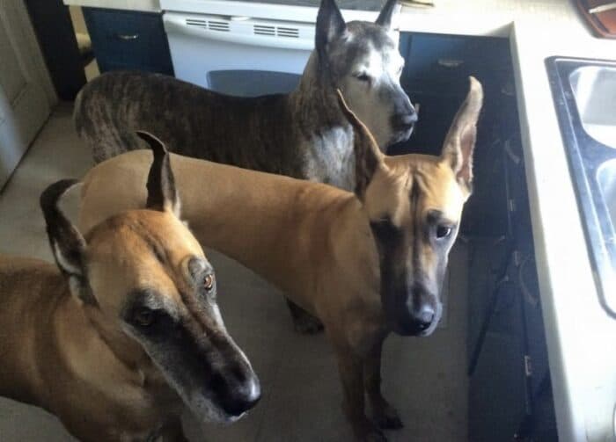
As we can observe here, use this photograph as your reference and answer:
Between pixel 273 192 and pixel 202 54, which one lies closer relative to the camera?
pixel 273 192

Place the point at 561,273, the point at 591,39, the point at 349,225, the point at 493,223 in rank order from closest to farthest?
1. the point at 561,273
2. the point at 349,225
3. the point at 591,39
4. the point at 493,223

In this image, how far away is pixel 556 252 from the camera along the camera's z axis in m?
1.07

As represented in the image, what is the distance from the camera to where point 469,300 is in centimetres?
208

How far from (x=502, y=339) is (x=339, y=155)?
2.70 ft

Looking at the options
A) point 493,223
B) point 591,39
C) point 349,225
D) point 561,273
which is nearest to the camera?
point 561,273

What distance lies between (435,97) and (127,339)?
4.56ft

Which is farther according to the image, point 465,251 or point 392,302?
point 465,251

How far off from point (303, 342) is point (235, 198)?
2.22 feet

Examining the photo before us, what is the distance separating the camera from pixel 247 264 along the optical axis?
5.58 feet

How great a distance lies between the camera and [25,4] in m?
2.65

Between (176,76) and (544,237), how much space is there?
1.57 meters

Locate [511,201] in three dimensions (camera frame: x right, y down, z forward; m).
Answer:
(0.55, -0.05, 1.54)

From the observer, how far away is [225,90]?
2.32 m

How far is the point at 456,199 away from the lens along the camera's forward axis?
1215mm

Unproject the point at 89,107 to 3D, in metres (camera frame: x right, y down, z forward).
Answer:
(-0.82, -0.43, 2.13)

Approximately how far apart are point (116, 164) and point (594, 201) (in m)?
1.23

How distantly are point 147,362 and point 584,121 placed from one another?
134cm

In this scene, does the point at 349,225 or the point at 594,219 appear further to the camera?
the point at 349,225

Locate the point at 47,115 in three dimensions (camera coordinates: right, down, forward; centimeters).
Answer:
(-134, -54, 292)

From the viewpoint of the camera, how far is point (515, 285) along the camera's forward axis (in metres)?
1.39

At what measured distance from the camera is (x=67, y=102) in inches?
118

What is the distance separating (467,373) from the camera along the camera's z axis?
6.24 ft
